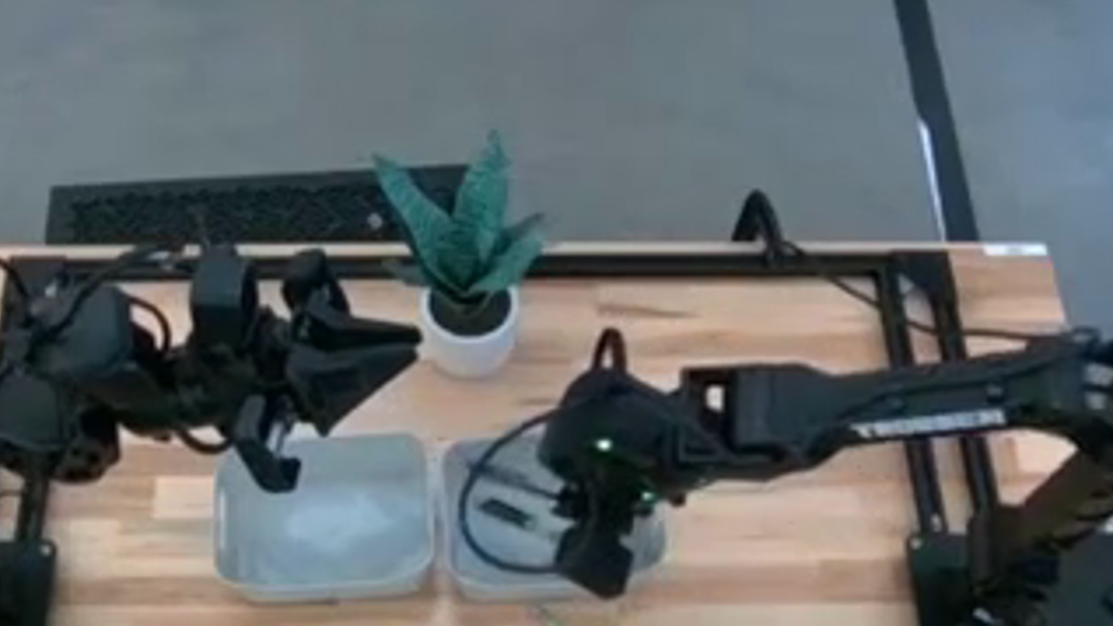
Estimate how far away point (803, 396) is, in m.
0.751
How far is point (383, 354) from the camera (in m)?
0.685
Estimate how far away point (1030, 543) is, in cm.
85.8
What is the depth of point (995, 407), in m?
0.683
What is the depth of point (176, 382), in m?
0.714
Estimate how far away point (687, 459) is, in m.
0.775
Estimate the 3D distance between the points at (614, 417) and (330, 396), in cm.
20.4
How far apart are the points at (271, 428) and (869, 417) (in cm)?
38.3
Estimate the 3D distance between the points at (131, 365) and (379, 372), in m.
0.151
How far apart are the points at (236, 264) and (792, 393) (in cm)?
37.7
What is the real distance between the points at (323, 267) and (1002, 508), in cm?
57.8
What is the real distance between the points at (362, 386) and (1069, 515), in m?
0.519
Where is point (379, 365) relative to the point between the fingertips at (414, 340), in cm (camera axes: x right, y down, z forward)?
-2.1, 1.6, -0.6
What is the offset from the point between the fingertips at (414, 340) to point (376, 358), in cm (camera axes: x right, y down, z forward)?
-2.3, 1.1, -1.0
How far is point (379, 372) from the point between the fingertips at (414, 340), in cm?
2.9
